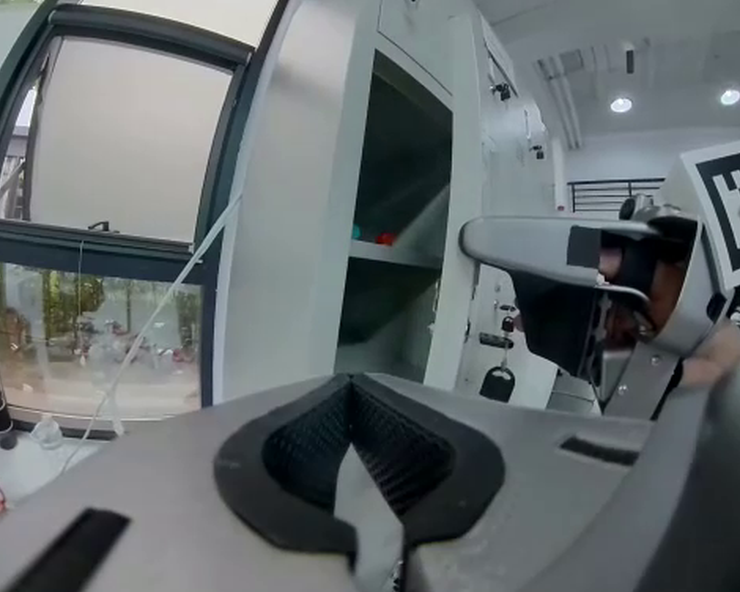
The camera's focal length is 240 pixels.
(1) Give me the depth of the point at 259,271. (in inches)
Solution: about 12.1 inches
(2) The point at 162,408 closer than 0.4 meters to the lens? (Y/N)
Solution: N
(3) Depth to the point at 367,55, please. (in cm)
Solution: about 16.9 centimeters
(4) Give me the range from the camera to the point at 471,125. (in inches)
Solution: about 5.3 inches
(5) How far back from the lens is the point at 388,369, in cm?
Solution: about 44.8 centimeters
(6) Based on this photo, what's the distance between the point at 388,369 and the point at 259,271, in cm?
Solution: about 29.0 centimeters
